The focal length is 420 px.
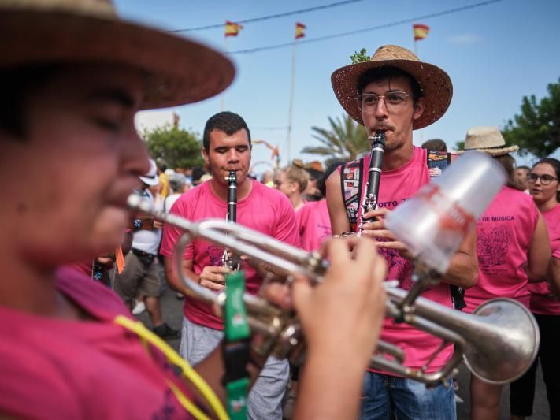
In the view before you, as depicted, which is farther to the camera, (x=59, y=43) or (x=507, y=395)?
(x=507, y=395)

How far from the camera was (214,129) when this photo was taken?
3.74 meters

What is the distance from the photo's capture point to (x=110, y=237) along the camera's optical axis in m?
1.04

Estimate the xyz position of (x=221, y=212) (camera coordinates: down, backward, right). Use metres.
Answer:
(0.02, -3.57, -0.49)

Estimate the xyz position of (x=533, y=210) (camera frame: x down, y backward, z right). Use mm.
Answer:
(0, -3976, 2430)

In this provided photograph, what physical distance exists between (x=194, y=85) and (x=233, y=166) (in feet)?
7.63

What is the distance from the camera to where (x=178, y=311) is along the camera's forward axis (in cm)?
820

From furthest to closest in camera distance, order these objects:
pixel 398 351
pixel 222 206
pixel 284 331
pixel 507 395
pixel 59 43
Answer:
pixel 507 395, pixel 222 206, pixel 398 351, pixel 284 331, pixel 59 43

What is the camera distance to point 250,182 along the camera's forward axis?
3.84 m

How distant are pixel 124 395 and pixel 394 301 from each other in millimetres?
911

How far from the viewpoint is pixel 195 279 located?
3.41m

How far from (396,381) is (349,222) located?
1080 millimetres

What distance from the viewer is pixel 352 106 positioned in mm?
3519

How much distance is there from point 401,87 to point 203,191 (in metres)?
1.88

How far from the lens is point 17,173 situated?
91cm

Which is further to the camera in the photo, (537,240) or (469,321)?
(537,240)

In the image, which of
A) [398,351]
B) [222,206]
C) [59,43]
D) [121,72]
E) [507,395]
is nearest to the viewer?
[59,43]

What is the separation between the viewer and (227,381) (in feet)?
4.18

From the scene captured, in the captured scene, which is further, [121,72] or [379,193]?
[379,193]

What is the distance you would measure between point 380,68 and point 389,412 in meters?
2.31

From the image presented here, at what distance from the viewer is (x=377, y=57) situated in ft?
9.40

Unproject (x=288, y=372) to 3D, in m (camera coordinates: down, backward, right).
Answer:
(1.37, -3.55, 0.07)

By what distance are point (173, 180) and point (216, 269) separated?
696cm
